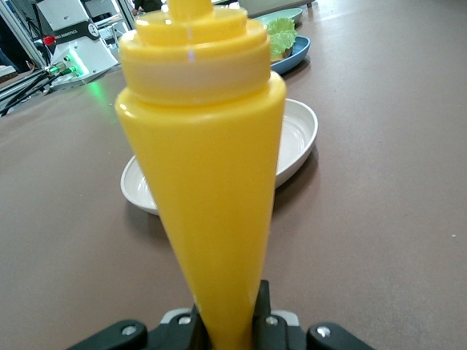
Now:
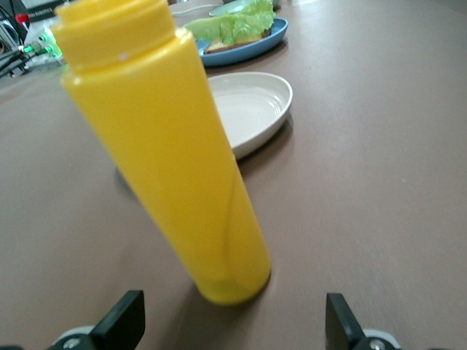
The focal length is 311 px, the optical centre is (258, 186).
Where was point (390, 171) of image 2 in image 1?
[435, 221]
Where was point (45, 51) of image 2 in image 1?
[69, 71]
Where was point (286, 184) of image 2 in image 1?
[312, 232]
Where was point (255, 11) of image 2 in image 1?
[276, 30]
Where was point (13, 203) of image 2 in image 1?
[22, 236]
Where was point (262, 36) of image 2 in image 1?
[283, 56]
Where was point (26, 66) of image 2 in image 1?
[51, 86]
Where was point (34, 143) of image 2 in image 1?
[50, 168]
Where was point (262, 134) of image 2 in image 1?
[285, 172]
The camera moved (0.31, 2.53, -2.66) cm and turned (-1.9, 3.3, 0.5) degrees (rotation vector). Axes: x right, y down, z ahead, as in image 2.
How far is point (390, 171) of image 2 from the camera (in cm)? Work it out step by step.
Match in image 1: (435, 221)
Lens distortion: small
Without the rotation = (435, 221) rotated by (1.9, -3.3, -0.5) degrees = (412, 208)
Shift in y = 208 - 171 = 37 px
Pixels from centre = 208 - 186 = 22 px
Depth = (focal length * move down - pixels from centre * move ahead) / shift = (311 * 2.53 - 22 * (-2.66)) / 37 = (786.83 - (-58.52)) / 37 = 845.35 / 37 = 22.8 cm
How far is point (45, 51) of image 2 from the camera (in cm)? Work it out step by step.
Match in image 1: (69, 71)
Lens distortion: small
Without the rotation = (69, 71) rotated by (1.9, -3.3, -0.5) degrees = (40, 56)
Shift in x = 40 - 45 = -5 px, too small to triangulate
Depth by eye ≈ 92.5 cm
